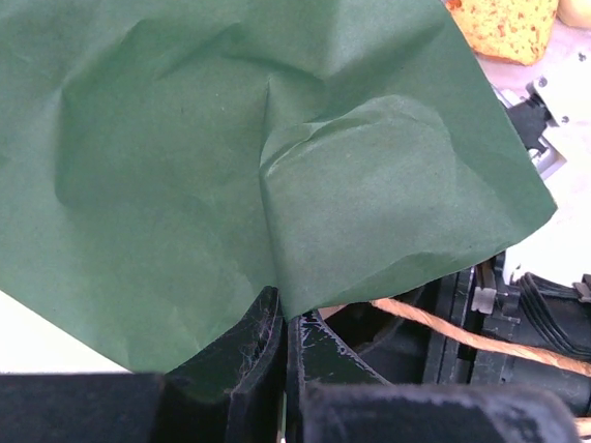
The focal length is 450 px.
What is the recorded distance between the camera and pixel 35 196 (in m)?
0.182

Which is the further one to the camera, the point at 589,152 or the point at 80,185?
the point at 589,152

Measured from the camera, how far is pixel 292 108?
141 millimetres

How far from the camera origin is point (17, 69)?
0.178m

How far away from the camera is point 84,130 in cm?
17.4

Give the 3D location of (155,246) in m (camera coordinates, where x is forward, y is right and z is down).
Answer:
(0.175, -0.054, 0.010)

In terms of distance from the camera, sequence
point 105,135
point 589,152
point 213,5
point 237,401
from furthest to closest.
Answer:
point 589,152 → point 105,135 → point 213,5 → point 237,401

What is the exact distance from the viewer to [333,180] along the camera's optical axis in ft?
0.372

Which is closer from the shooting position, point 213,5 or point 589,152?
point 213,5

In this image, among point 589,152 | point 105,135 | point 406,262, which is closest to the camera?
point 406,262

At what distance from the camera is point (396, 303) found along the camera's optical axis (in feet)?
0.499

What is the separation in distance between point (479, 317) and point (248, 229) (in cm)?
8.8

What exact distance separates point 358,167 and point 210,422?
0.081 m

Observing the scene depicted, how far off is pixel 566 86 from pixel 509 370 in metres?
0.099

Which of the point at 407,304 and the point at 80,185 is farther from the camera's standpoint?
the point at 80,185

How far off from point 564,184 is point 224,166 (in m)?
0.306

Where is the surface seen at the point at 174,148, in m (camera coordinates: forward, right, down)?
(0.163, -0.044, -0.027)

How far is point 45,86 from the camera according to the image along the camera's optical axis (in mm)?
176

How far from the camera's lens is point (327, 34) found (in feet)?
0.441

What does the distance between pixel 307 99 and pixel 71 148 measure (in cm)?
9.9

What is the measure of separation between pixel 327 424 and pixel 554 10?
1.165 feet

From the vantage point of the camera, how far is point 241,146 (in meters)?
0.155

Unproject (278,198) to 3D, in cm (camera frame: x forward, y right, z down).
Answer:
(11.4, -0.4, -0.6)
